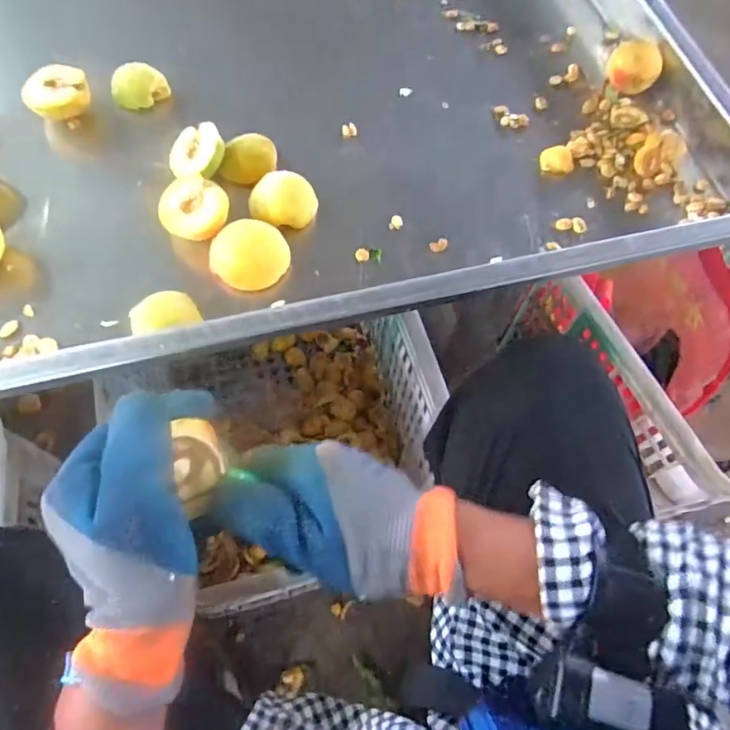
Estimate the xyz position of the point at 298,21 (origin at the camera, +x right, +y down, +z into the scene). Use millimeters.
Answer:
(-74, -380, 597)

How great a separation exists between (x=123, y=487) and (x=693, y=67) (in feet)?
2.057

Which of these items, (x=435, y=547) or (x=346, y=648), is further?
(x=346, y=648)

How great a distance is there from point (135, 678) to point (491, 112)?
56.7cm

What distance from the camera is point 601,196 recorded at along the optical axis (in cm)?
52.1

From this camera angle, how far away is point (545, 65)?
0.586m

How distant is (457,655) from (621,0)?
709 millimetres

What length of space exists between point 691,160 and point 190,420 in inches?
20.87

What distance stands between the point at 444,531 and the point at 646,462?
481mm

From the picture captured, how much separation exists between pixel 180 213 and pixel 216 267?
0.055m

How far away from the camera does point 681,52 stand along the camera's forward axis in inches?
21.17

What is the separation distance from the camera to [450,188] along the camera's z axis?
52.7 centimetres

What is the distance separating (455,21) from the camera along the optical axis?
61.6 cm

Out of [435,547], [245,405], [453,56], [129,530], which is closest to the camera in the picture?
[129,530]

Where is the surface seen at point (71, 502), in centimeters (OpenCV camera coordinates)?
(-13.5, 6.3, 24.7)

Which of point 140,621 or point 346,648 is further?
point 346,648

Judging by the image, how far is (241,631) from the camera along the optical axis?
2.315 feet

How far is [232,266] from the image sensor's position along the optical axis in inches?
18.05

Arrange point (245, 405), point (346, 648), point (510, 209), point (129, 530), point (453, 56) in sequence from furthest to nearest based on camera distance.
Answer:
point (245, 405) → point (346, 648) → point (453, 56) → point (510, 209) → point (129, 530)

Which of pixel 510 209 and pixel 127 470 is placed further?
pixel 510 209

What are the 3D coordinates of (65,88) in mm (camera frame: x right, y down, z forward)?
(-278, -257, 501)

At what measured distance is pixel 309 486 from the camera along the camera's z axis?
27.9 centimetres

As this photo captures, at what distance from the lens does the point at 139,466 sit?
255 mm
